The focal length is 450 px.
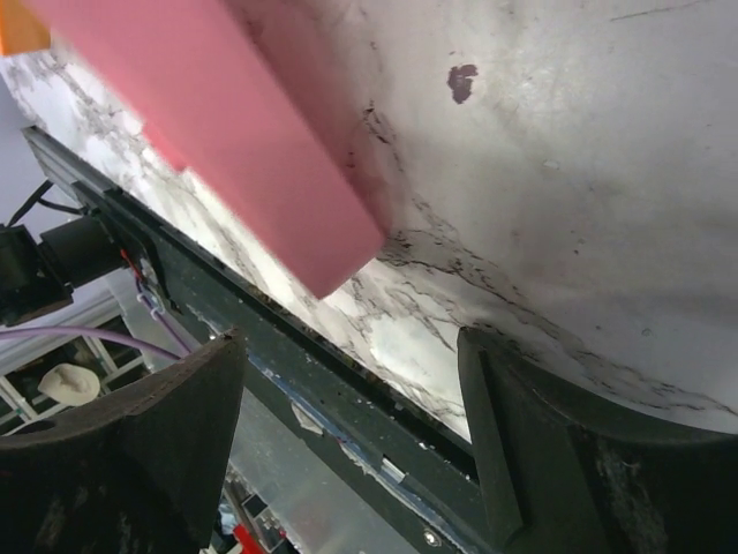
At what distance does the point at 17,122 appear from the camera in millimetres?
609

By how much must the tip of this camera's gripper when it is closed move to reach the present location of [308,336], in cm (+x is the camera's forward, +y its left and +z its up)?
(12.8, 3.3, -1.5)

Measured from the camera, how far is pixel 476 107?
0.356 feet

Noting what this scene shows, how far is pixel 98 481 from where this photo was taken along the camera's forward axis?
0.069 m

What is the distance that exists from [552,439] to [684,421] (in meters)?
0.062

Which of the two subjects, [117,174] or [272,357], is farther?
[117,174]

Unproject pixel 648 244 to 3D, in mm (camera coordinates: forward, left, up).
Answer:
(95, -59, 8)

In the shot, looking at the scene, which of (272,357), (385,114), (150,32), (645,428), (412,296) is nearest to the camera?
(645,428)

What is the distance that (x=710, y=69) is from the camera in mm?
74

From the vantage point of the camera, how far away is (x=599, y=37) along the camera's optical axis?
0.083 metres

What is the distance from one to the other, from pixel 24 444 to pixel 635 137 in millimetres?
112

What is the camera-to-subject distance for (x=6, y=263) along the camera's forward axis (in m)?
0.382

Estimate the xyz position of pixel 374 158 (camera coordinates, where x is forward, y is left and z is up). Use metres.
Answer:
(0.143, -0.001, 0.038)

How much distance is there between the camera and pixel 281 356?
309 mm

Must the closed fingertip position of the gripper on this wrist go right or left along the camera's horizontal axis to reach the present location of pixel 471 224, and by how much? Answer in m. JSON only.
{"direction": "right", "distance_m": 0.034}

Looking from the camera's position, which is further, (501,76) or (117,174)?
(117,174)

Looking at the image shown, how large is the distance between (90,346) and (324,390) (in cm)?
247.9

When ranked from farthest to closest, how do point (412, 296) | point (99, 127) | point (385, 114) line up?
1. point (99, 127)
2. point (412, 296)
3. point (385, 114)

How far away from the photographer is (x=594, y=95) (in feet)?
0.290

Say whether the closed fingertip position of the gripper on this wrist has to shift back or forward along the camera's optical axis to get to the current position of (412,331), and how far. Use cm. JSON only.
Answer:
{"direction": "forward", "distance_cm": 2.8}

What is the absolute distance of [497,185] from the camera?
0.115 metres

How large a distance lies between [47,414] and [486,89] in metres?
2.800

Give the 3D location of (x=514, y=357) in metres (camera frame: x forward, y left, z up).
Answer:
(0.113, -0.036, -0.019)

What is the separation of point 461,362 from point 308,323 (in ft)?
0.385

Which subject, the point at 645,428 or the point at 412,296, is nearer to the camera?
the point at 645,428

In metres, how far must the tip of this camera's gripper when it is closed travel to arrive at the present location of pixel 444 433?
0.098

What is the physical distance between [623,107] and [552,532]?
7.8cm
